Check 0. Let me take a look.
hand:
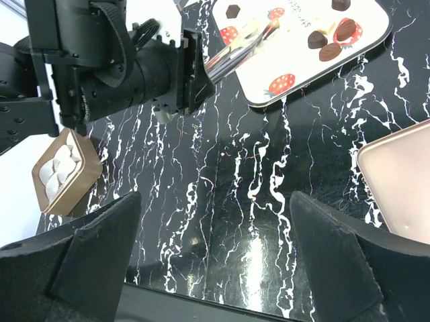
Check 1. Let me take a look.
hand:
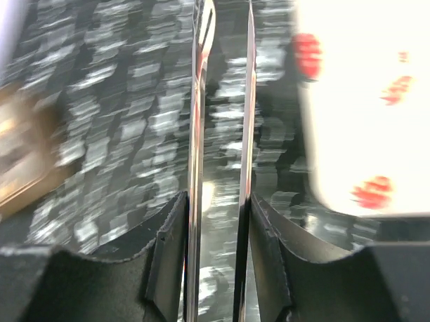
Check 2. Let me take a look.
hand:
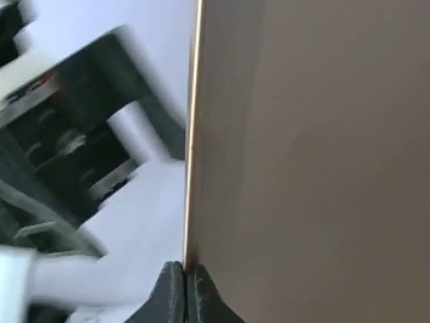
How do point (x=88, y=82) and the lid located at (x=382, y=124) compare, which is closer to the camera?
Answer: It's the lid located at (x=382, y=124).
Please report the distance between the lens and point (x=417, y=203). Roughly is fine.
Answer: I'd estimate 17cm.
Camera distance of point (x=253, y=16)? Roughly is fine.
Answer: Its depth is about 14cm.
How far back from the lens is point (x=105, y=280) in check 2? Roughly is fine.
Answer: Approximately 93cm.
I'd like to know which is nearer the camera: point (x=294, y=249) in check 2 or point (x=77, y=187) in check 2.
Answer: The closer one is point (x=294, y=249) in check 2.
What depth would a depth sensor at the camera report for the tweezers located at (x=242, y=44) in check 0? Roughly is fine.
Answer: 38cm.
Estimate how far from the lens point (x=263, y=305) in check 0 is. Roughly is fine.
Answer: That's 39cm.
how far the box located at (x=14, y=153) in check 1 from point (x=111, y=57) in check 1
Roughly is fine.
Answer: It's about 24cm.
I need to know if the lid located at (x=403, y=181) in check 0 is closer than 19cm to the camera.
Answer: no
